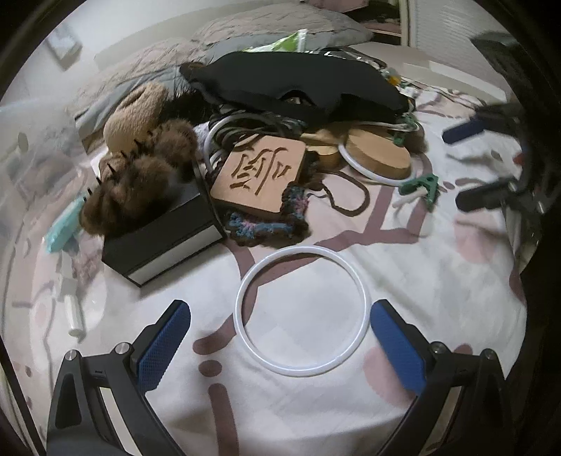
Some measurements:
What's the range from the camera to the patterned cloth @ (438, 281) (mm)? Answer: 108 mm
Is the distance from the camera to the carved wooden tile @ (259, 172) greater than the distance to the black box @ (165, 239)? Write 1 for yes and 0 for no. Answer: 1
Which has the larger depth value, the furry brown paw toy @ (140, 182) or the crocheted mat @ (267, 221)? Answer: The crocheted mat
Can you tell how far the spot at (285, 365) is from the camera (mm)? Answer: 105 mm
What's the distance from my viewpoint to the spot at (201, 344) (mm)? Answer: 118 mm
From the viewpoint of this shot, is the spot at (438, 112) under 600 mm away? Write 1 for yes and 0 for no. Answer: 1
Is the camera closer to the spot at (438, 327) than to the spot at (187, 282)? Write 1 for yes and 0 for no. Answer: 1
